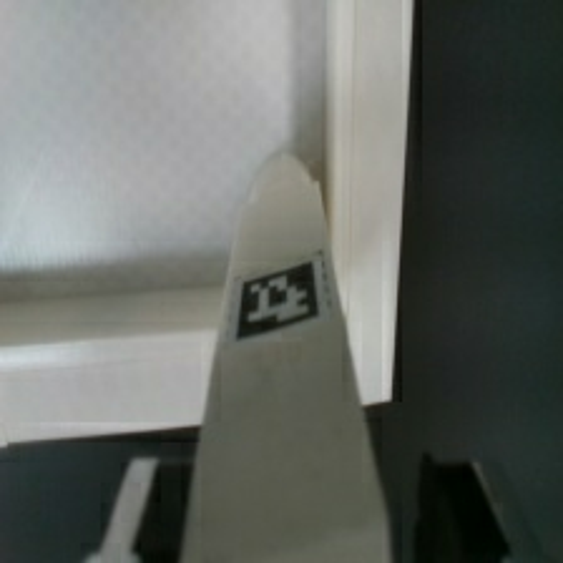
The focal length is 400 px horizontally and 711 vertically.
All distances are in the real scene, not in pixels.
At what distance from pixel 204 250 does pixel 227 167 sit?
2.6 cm

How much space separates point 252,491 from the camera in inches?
2.49

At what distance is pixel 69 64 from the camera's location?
0.548 feet

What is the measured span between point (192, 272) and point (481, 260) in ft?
0.468

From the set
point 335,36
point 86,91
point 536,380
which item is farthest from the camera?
point 536,380

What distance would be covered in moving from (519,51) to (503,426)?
11.5 cm

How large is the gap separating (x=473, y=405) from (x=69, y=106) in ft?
0.713

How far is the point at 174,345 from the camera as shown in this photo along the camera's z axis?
17.3 cm

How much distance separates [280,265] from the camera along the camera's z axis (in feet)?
0.382

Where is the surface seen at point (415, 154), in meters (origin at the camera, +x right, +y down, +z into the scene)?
(0.061, -0.032, 0.184)

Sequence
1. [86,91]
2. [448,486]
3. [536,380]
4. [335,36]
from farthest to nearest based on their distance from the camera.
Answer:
[536,380] > [86,91] > [335,36] > [448,486]

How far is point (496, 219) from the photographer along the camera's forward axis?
194 mm

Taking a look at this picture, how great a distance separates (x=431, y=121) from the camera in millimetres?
181

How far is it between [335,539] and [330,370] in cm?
2.6

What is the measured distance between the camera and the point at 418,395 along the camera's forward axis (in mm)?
215

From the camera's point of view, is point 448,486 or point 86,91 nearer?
point 448,486

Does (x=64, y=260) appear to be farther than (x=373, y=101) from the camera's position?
Yes

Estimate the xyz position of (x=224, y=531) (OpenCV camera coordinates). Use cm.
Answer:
(-0.9, 2.1, 6.0)

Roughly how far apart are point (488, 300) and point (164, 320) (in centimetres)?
16.0

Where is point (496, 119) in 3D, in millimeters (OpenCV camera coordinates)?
(96, -41, 182)

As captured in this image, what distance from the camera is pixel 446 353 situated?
210 millimetres

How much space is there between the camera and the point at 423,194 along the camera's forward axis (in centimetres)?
18.9
